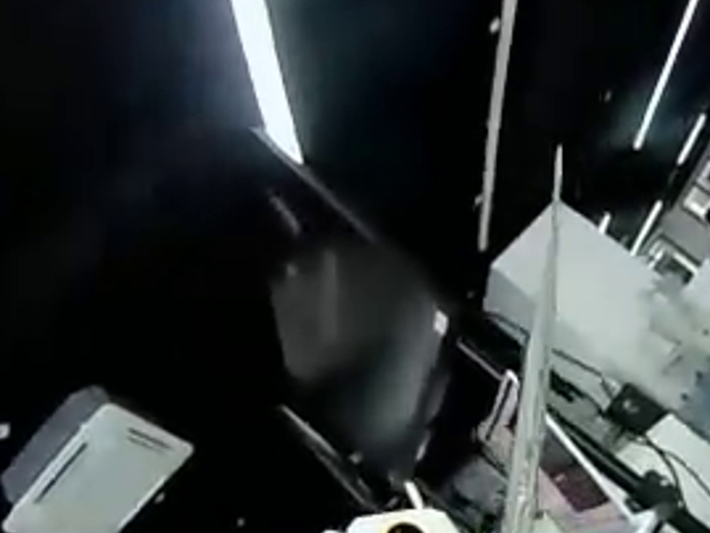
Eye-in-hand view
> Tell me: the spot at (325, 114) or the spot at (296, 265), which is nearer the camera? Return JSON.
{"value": "spot at (296, 265)"}
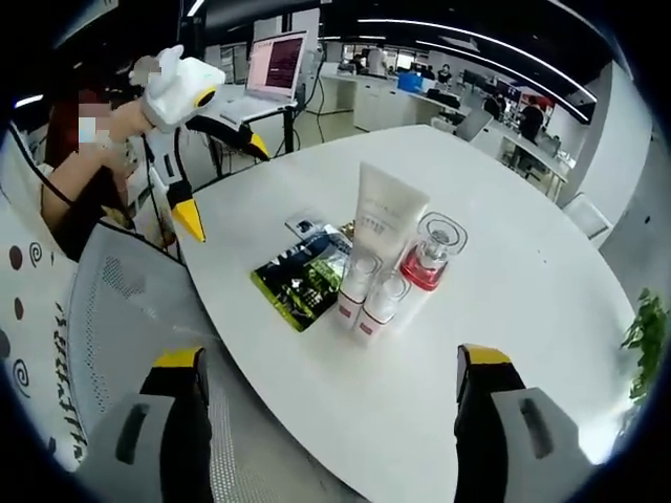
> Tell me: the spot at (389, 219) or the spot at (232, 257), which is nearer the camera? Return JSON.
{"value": "spot at (389, 219)"}
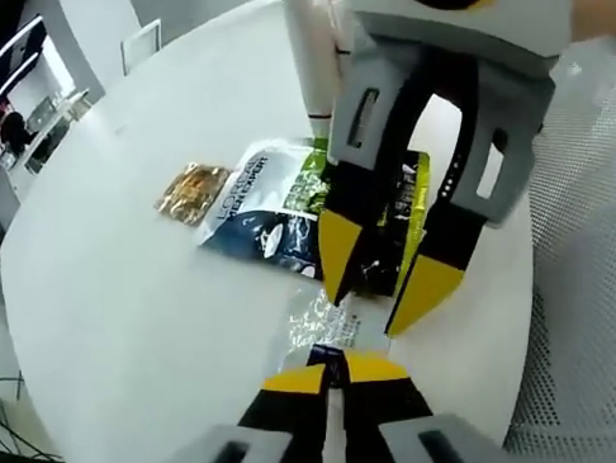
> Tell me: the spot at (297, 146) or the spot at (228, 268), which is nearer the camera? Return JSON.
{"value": "spot at (228, 268)"}
